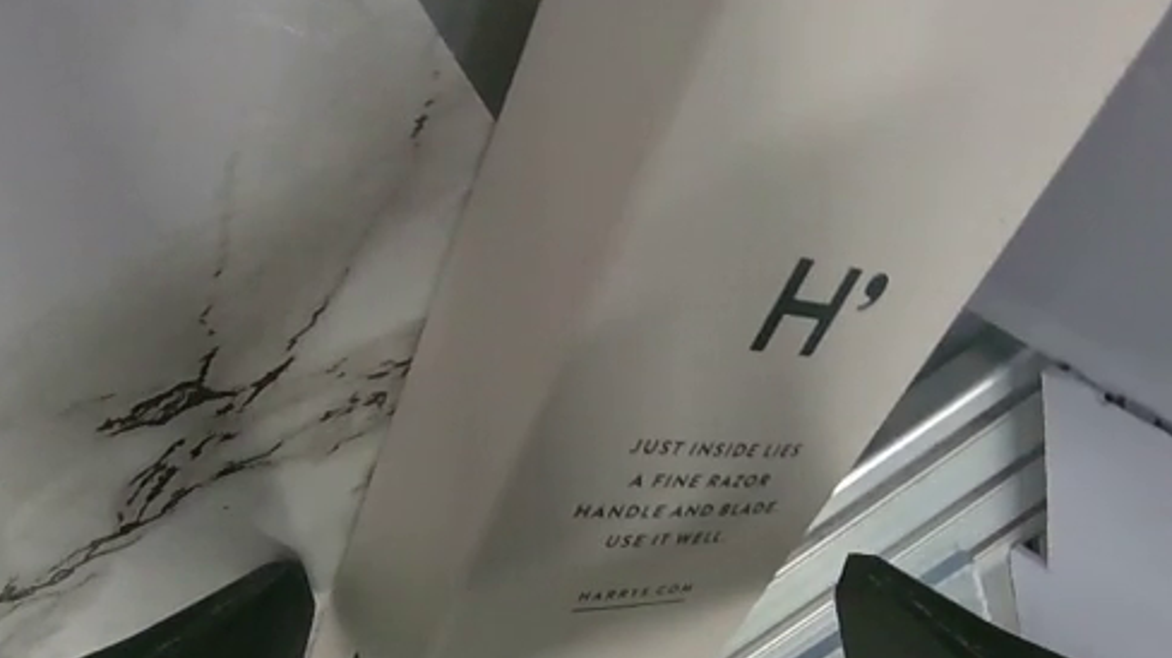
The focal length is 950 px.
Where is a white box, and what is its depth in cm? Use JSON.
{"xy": [803, 90], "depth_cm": 8.9}
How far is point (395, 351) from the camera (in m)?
0.13
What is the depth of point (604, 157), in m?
0.10
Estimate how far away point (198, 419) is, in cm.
12.5
